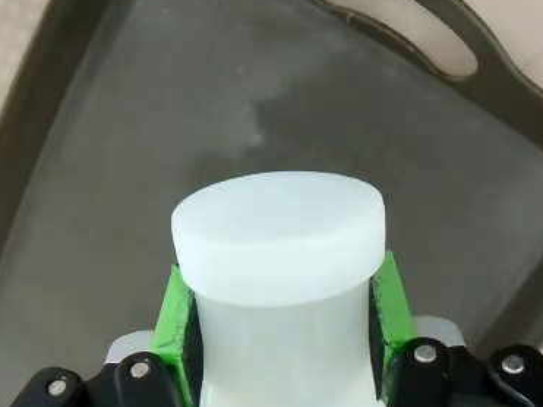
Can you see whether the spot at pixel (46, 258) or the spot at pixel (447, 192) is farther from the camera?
The spot at pixel (46, 258)
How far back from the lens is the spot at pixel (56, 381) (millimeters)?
Around 101 millimeters
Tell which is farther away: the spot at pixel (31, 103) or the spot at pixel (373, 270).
The spot at pixel (31, 103)
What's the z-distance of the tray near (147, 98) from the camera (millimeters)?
Around 248 millimeters
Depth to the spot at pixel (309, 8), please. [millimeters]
Around 226 millimeters
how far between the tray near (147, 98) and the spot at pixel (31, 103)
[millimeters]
Around 58 millimeters
